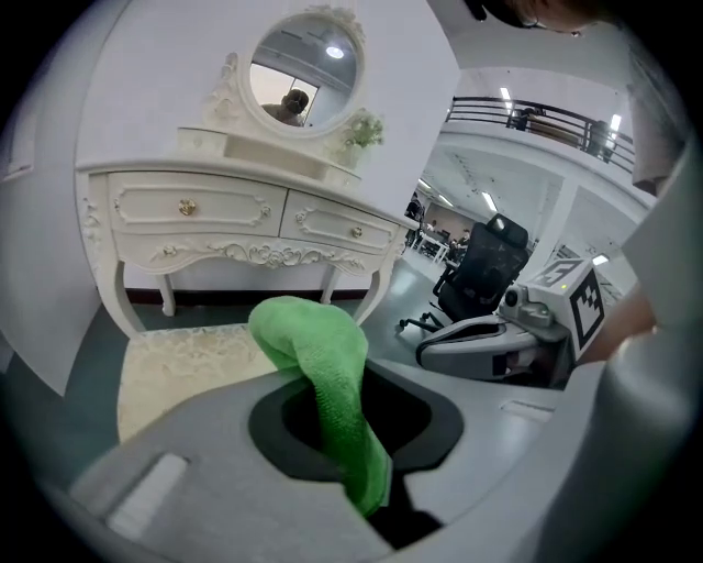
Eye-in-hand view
What's the camera's distance to the green cloth at column 320, row 362 in cm?
7.5 centimeters.

In this picture, how far from the camera is point column 431, row 211 in cm?
552.7 centimeters.

Are the camera and point column 386, row 310 less than 67 centimeters apart? Write 1 for yes and 0 for no.
0

how far past point column 216, row 229 is point column 456, row 172, depth-wise
Report lengths in cm.
347.0 centimeters.

